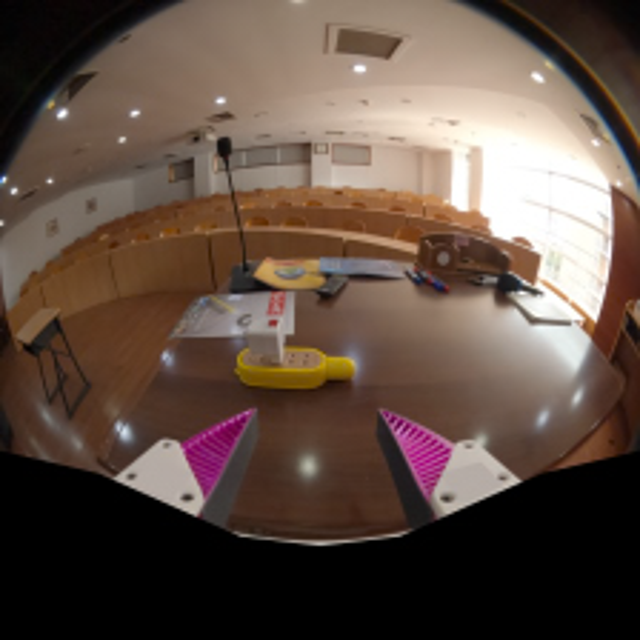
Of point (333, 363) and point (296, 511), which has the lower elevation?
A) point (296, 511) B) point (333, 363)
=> A
